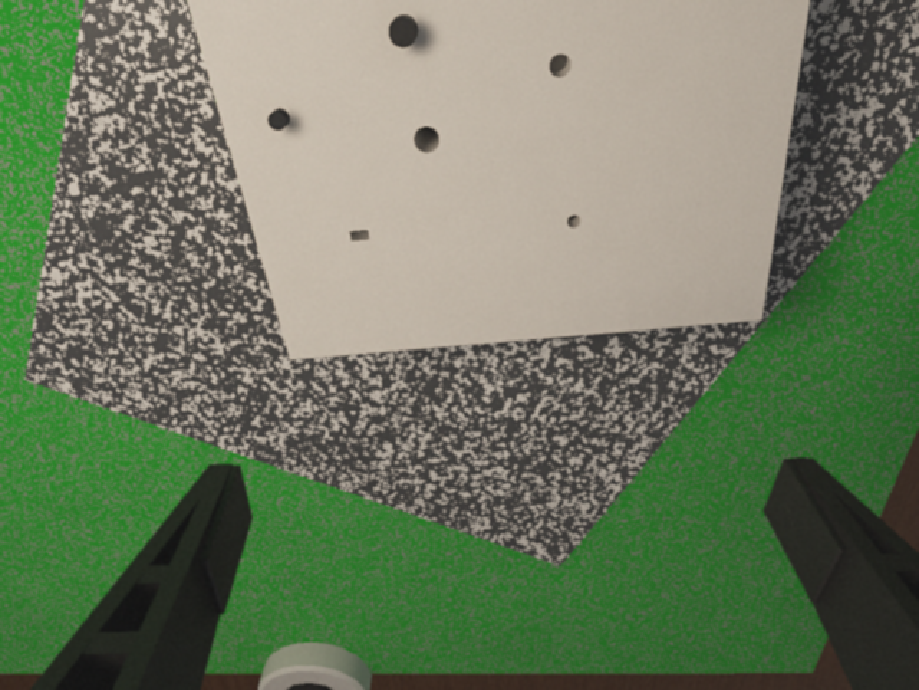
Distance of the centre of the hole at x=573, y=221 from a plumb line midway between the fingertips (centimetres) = 4
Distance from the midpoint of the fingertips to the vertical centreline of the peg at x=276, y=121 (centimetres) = 8
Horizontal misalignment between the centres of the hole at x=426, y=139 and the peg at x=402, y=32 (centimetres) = 4
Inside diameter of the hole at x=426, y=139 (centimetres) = 1
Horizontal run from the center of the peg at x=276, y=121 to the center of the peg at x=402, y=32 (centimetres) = 6
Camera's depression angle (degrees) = 58
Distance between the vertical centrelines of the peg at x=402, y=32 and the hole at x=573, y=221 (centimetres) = 10
